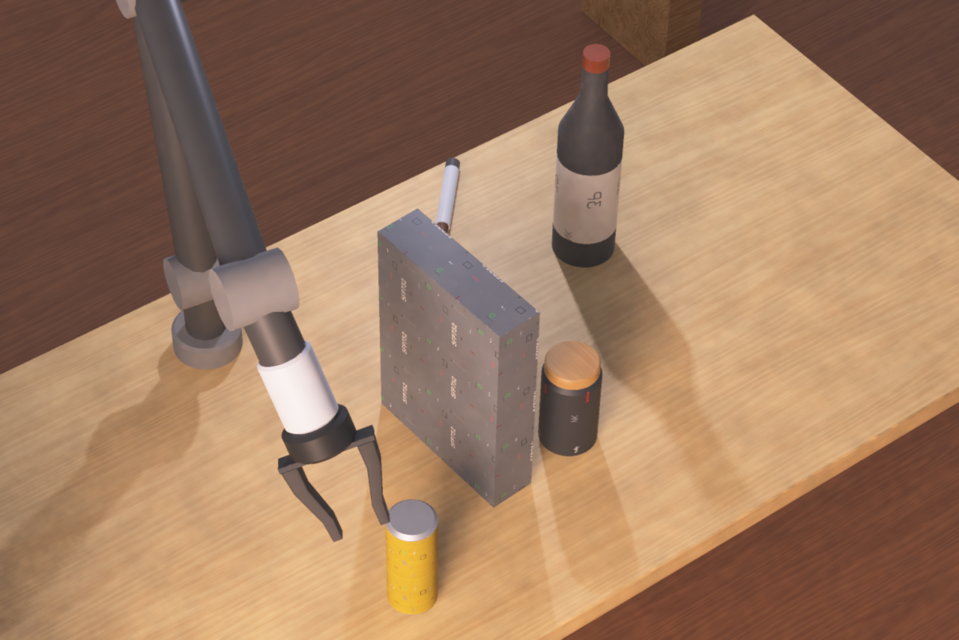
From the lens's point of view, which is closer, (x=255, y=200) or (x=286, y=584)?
(x=286, y=584)

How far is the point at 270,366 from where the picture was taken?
211.0 centimetres

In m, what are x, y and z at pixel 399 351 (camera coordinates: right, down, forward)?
(-0.086, 0.034, 2.450)

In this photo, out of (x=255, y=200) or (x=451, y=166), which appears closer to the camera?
(x=451, y=166)

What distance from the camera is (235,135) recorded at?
3769mm

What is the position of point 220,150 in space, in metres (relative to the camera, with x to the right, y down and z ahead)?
(-0.246, -0.161, 2.160)

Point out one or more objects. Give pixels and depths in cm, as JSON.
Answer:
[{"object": "jar", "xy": [570, 399], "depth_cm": 242.8}, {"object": "can", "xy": [412, 557], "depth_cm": 228.0}]

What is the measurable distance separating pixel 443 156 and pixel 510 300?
58.22 inches

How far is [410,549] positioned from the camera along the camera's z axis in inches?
89.41

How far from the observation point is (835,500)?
326.5 cm

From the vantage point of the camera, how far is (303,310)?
8.693 ft

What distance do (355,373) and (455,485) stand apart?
0.197 metres

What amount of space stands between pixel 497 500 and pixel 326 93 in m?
1.534

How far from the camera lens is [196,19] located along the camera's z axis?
3971mm

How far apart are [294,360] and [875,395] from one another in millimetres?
778

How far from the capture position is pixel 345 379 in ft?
8.457

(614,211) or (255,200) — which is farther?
(255,200)

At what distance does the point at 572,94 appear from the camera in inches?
151.70
